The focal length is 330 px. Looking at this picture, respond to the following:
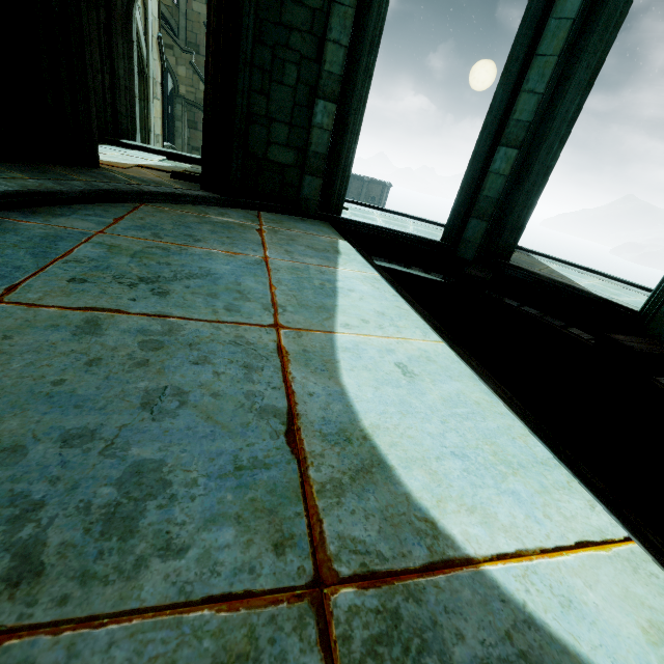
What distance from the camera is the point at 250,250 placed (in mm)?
3820

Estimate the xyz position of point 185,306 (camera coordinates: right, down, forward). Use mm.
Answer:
(-1027, -178, 2322)

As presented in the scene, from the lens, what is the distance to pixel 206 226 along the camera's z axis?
4.31 meters

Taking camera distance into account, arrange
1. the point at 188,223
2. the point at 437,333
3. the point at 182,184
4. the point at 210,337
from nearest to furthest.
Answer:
the point at 210,337 → the point at 437,333 → the point at 188,223 → the point at 182,184

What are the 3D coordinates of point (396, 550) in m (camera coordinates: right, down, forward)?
(0.22, 0.75, 1.15)

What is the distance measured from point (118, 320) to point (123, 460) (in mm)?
1084

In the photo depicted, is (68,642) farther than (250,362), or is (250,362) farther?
(250,362)

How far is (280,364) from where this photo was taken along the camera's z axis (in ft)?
6.44

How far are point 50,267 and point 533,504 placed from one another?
330 centimetres

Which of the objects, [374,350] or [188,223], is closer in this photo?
[374,350]

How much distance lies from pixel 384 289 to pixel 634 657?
3.02 metres

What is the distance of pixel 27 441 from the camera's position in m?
1.20

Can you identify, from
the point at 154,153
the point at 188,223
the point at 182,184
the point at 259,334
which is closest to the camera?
the point at 259,334

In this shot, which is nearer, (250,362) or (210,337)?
(250,362)

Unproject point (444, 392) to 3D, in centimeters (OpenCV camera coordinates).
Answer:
(71, 38, 209)

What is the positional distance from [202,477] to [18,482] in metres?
0.56

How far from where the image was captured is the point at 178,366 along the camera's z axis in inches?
68.6

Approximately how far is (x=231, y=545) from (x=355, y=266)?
3.58 meters

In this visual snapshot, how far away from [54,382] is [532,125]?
7034 millimetres

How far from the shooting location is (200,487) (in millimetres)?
1189

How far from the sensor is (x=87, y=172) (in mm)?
5340

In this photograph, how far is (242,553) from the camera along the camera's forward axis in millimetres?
1030

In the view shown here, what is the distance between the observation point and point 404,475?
144 cm
